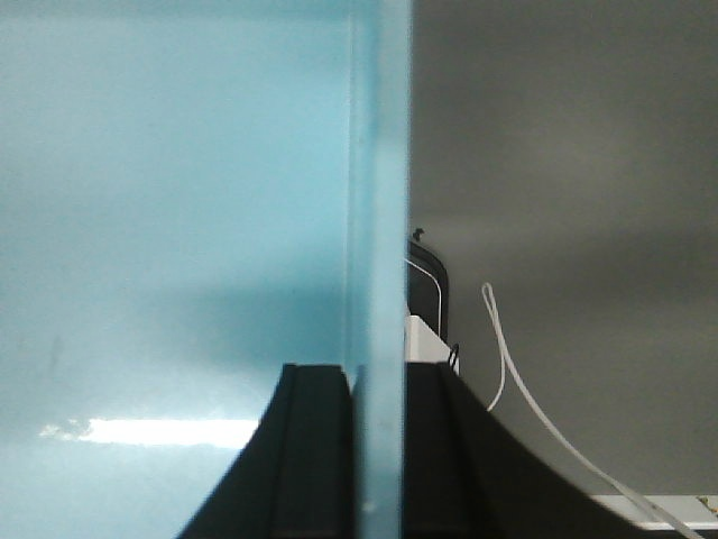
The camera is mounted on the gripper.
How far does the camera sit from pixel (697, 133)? Approximately 1.047 metres.
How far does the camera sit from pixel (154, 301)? Around 0.170 metres.
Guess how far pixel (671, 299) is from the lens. Roughly 1.021 metres from the viewpoint.
